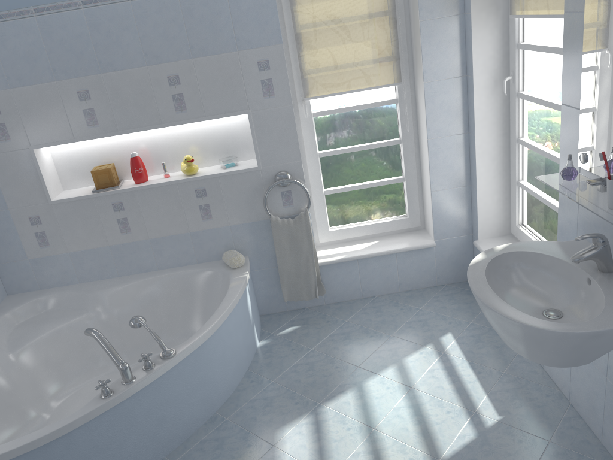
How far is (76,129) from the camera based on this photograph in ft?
9.89

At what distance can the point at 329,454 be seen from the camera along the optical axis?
7.73ft

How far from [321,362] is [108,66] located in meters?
2.01

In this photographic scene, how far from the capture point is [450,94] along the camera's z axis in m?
3.08

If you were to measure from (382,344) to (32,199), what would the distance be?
2.23 metres

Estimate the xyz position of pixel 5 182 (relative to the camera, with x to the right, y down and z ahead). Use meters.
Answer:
(-1.76, -0.28, 3.10)

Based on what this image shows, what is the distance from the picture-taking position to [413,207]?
139 inches

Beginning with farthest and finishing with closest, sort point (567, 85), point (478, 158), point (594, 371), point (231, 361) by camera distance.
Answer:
point (478, 158), point (231, 361), point (594, 371), point (567, 85)

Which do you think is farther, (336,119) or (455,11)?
(336,119)

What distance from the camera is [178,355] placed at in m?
2.46

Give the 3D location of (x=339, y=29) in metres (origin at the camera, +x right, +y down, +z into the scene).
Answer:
(0.19, -1.16, 3.07)

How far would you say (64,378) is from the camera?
3.04 m

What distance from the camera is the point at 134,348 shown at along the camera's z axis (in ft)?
10.5

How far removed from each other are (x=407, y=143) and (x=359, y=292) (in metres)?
1.02

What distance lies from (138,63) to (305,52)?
37.0 inches

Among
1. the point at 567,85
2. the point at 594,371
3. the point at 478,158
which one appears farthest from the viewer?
the point at 478,158

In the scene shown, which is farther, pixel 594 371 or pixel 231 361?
pixel 231 361

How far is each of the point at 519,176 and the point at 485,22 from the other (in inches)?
34.6

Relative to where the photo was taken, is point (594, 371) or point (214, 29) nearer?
point (594, 371)

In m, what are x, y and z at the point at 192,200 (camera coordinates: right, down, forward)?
(-0.69, -0.18, 3.21)

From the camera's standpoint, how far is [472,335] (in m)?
2.99

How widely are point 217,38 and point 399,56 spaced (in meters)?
1.07

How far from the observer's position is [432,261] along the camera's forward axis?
11.4 ft
